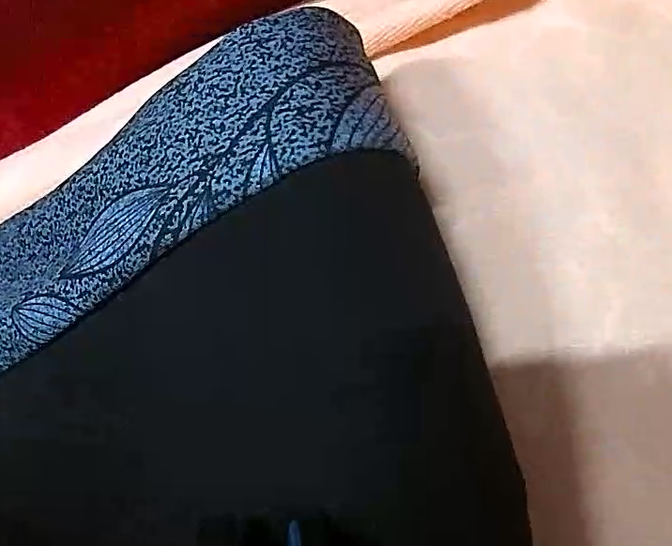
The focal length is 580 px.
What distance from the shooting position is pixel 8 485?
0.142m

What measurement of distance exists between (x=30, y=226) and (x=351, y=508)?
0.134m

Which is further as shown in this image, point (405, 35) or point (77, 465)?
point (405, 35)

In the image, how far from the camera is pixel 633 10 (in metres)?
0.172

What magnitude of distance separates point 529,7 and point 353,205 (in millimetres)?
117

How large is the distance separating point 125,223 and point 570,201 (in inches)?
4.94

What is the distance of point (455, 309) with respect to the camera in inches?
5.07

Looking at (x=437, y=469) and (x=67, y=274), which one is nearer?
(x=437, y=469)

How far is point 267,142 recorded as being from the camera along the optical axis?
0.465 ft

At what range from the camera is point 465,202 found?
169 mm

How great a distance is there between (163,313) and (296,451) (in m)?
0.048

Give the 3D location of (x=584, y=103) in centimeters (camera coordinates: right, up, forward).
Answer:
(7.9, 5.7, 16.8)

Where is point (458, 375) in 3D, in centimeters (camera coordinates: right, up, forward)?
(2.6, -2.1, 12.0)

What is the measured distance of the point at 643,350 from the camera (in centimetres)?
13.9

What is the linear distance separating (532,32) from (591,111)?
3.6 centimetres

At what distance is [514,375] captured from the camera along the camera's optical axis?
0.145 metres

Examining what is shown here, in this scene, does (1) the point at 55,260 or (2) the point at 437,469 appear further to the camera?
(1) the point at 55,260

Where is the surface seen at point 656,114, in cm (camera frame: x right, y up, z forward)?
(10.2, 5.4, 16.0)

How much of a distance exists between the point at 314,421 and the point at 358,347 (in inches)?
0.72

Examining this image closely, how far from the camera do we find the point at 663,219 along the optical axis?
150 mm

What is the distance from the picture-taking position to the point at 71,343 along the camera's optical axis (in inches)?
5.76
